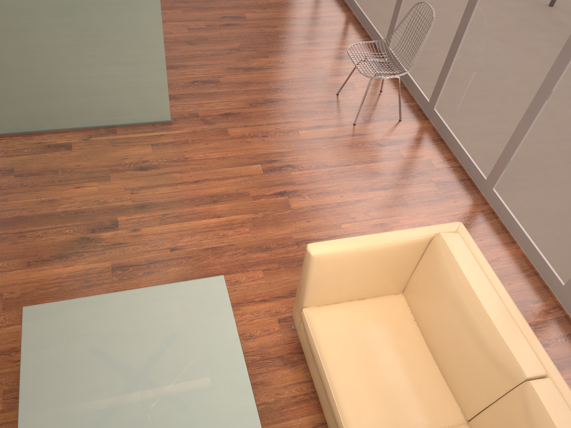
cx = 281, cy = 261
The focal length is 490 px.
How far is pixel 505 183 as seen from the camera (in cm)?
364

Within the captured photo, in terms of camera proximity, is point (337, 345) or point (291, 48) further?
point (291, 48)

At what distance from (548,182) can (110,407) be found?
2974 millimetres

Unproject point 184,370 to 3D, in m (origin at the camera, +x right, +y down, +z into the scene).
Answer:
(-0.43, 0.47, 2.15)

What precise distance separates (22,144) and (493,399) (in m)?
3.60

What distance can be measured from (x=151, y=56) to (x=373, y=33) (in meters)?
2.67

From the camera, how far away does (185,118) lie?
4.11 meters

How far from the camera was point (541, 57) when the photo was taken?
3.15 m

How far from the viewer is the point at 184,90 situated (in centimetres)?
435

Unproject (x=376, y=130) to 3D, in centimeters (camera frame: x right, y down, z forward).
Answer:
(82, -115, 428)

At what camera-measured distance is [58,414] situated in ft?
6.48

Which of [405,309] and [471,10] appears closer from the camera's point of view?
[405,309]

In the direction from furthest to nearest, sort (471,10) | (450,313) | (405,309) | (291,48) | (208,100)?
(291,48) > (208,100) > (471,10) > (405,309) > (450,313)

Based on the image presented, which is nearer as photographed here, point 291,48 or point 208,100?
point 208,100

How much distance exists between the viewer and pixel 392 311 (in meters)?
2.64

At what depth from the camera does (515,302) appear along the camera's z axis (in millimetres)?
3280

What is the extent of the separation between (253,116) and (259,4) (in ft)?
6.75

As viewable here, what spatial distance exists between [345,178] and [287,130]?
0.71 metres

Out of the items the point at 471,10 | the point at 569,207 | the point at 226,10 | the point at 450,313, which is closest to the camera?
the point at 450,313

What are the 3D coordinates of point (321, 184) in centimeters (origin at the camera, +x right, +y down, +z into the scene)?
(30, -60, 379)

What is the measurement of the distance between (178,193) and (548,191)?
2.53 meters

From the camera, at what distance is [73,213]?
11.0 ft

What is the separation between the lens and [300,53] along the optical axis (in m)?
4.93
